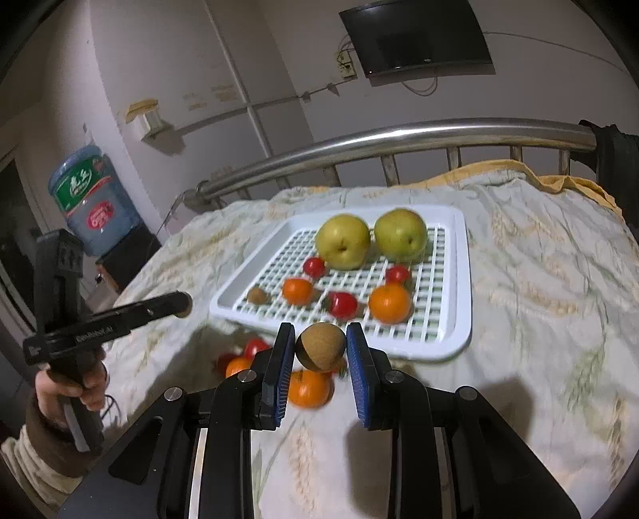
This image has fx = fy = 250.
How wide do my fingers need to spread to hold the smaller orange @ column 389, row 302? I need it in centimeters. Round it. Looks like 4 centimeters.
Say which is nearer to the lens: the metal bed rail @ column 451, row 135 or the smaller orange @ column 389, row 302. The smaller orange is the nearer one.
